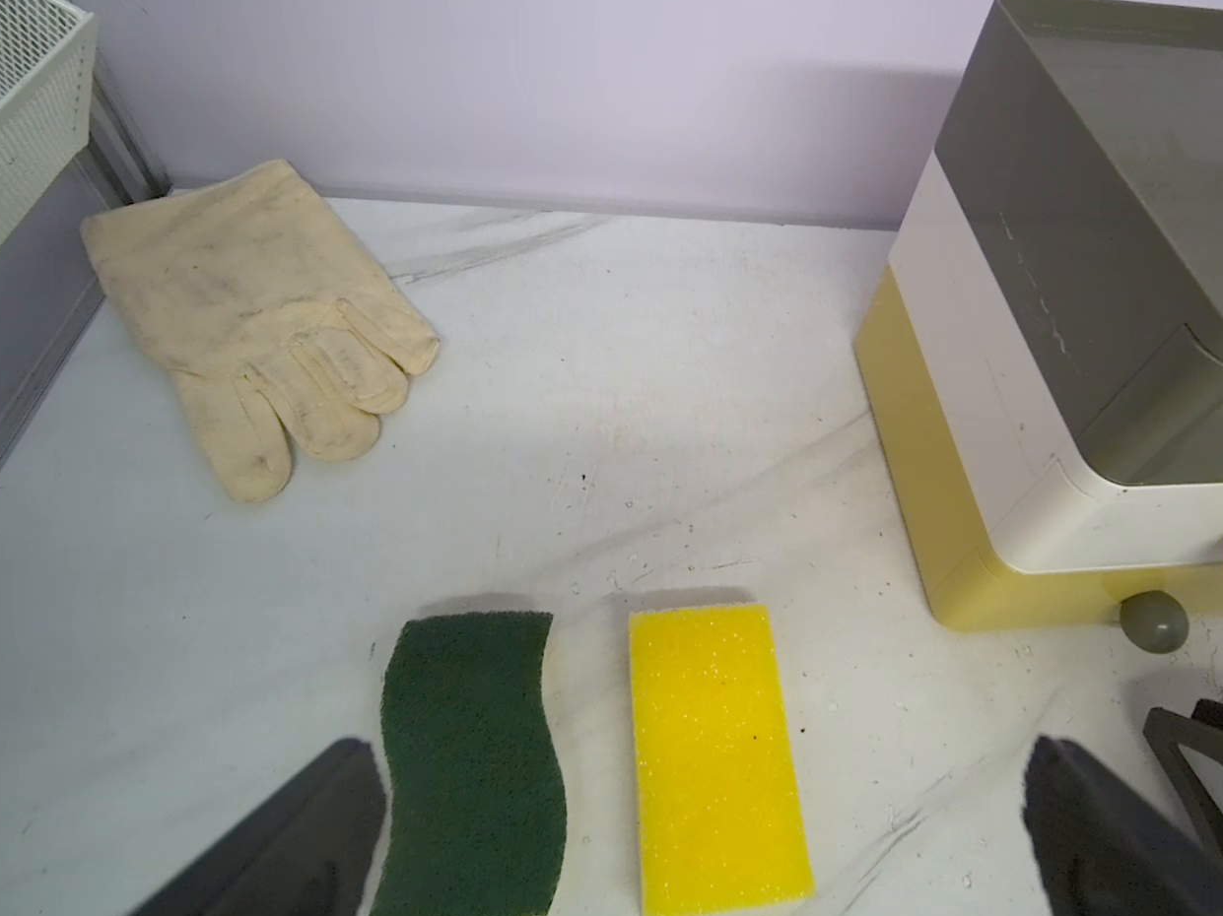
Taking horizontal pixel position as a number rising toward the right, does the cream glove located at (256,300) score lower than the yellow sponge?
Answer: yes
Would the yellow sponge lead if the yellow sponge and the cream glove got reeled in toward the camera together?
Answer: yes
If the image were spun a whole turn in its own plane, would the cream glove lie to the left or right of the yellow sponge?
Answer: left
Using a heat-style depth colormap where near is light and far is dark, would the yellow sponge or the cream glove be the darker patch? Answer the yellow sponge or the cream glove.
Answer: the cream glove
